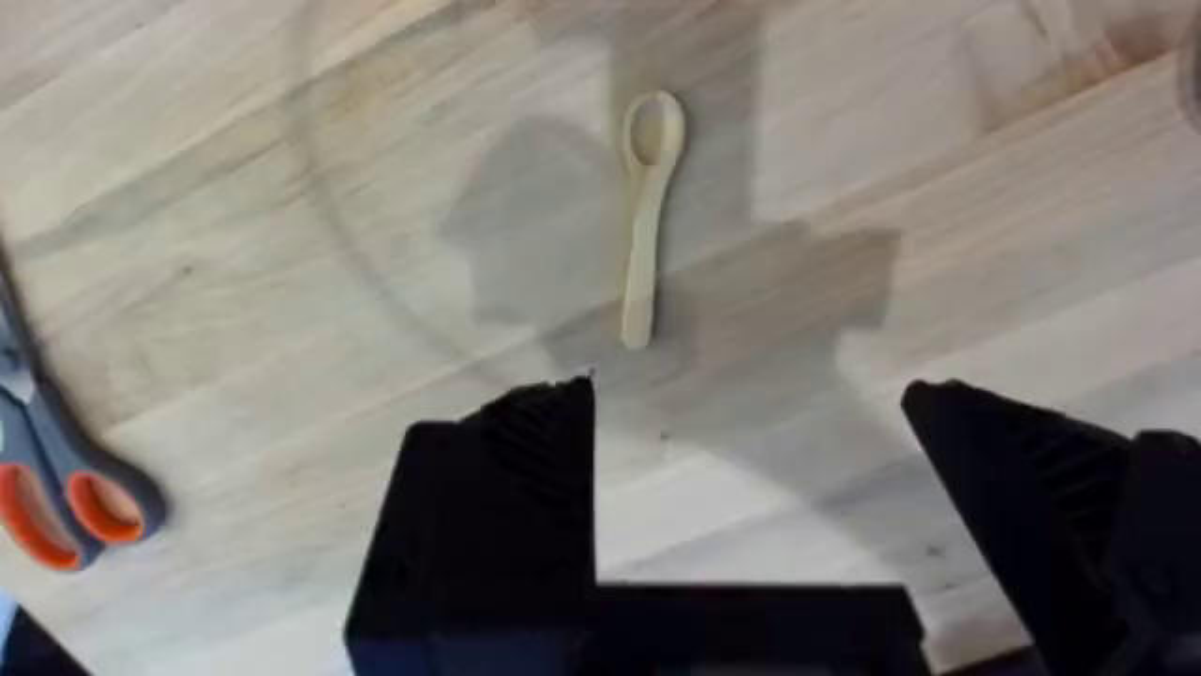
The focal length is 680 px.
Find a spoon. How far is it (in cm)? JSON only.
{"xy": [646, 207], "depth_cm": 29.3}
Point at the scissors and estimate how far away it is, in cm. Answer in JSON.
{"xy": [57, 479], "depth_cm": 33.9}
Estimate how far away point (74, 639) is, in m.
0.39
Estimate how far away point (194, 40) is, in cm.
27.3
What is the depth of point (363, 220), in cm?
29.9
